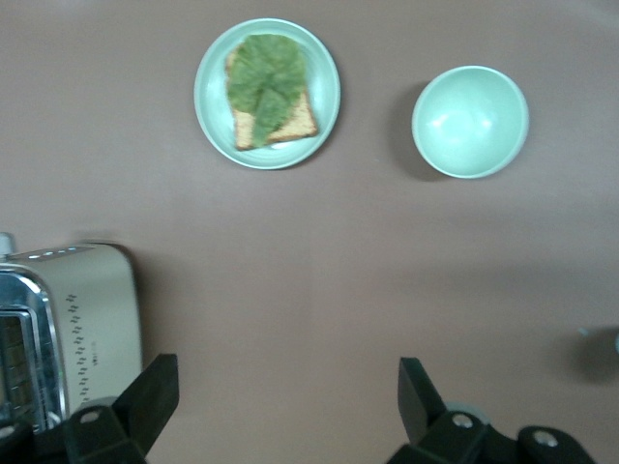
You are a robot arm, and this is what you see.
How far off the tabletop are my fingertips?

approximately 39.1 centimeters

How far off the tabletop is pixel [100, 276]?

approximately 8.7 centimeters

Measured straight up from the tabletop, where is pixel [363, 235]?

approximately 0.0 centimeters

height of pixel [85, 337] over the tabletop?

approximately 13.4 centimeters

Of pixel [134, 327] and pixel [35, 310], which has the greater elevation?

pixel [35, 310]

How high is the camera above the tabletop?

approximately 54.4 centimeters

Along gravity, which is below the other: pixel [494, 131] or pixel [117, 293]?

pixel [494, 131]

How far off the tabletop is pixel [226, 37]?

approximately 2.0 centimeters

